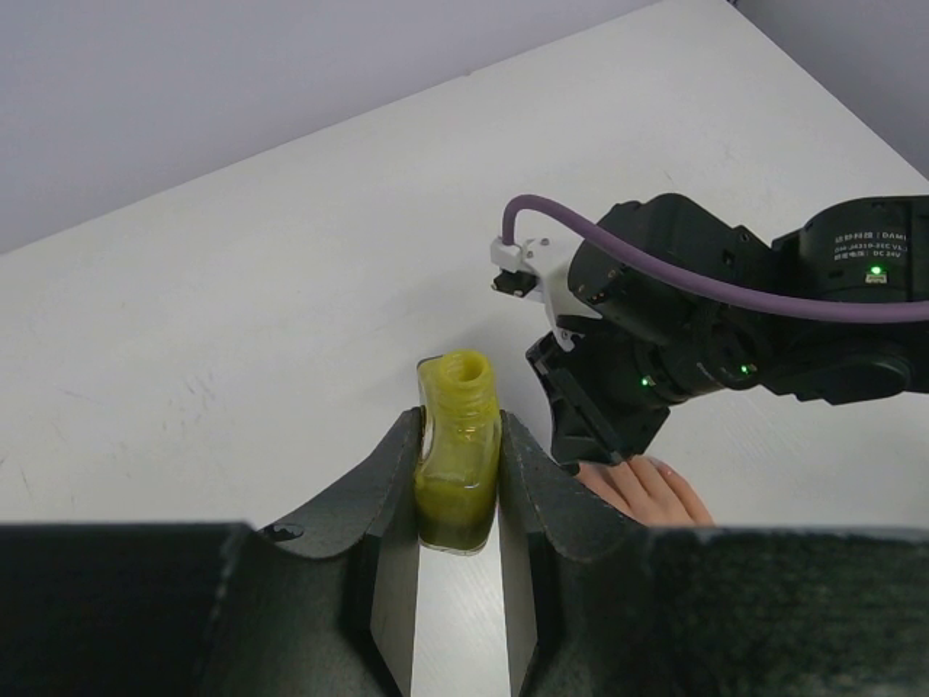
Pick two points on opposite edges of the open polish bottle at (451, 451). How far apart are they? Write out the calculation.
Real span ~ 1.7 cm
Endpoints: (421, 451), (499, 453)
Span in pixels = sqrt((499 - 421)**2 + (453 - 451)**2) = 78 px
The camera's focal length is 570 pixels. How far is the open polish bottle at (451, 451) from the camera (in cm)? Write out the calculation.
Distance = focal length * real span / span in pixels = 570 * 1.7 / 78 = 12.4 cm
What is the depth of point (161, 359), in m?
0.521
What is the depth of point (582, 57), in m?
0.720
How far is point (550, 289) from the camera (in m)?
0.351
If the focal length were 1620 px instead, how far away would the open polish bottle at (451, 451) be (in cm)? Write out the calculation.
Distance = focal length * real span / span in pixels = 1620 * 1.7 / 78 = 35.3 cm
